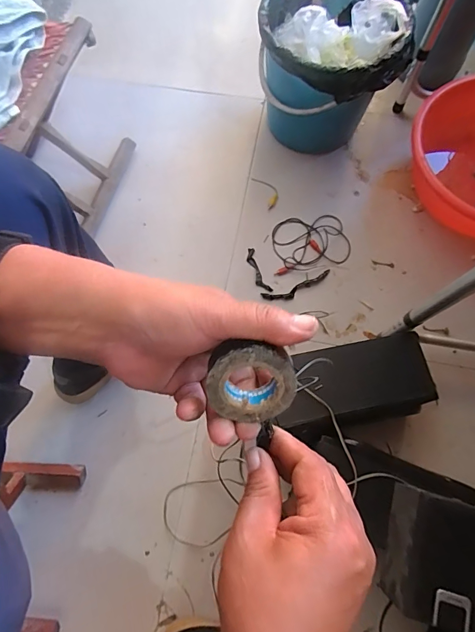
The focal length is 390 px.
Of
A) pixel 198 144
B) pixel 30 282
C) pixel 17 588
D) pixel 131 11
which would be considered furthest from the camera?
pixel 131 11

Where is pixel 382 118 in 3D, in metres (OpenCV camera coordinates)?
(0.339, -0.465, 0.926)

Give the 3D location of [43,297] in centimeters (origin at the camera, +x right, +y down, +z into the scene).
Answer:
(-11.8, -1.1, 23.6)

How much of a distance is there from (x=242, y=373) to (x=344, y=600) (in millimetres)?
139

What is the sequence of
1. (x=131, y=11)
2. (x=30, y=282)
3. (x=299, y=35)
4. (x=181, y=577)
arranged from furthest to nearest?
(x=131, y=11) → (x=299, y=35) → (x=181, y=577) → (x=30, y=282)

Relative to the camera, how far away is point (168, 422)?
29.22 inches

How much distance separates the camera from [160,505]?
0.694 metres

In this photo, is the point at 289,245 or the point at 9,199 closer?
the point at 9,199

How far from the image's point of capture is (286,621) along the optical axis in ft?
0.613

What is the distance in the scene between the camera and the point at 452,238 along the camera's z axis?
2.700ft

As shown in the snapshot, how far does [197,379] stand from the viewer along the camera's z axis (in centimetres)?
27.8

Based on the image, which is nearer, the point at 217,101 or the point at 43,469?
the point at 43,469

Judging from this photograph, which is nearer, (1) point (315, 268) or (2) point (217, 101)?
(1) point (315, 268)

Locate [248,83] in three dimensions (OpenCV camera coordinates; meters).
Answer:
(0.032, -0.666, 1.112)

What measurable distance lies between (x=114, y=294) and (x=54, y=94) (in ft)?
1.816

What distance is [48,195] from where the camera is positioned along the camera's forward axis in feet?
1.115

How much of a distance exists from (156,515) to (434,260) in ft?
2.376

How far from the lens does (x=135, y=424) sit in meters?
0.744

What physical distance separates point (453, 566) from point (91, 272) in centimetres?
52.9

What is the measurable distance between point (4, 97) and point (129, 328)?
567mm

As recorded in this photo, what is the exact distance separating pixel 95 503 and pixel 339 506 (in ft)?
2.001

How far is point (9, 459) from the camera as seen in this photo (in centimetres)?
69.8

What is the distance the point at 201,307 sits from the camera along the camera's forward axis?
227 millimetres
